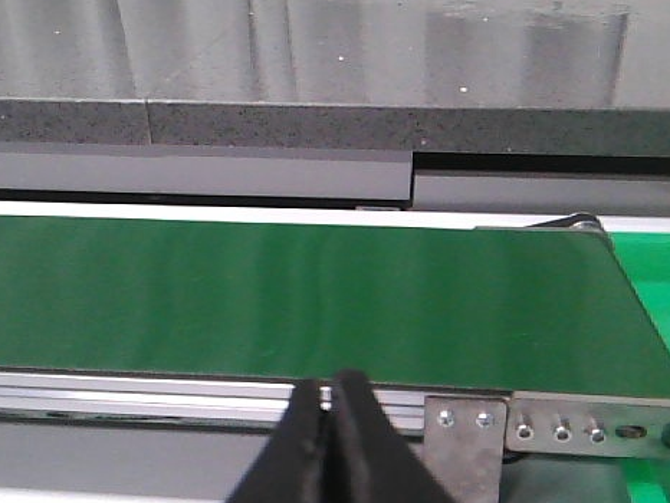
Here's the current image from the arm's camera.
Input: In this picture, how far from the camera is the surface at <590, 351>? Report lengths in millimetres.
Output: 316 millimetres.
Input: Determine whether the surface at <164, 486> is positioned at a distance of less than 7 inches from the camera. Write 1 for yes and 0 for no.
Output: 0
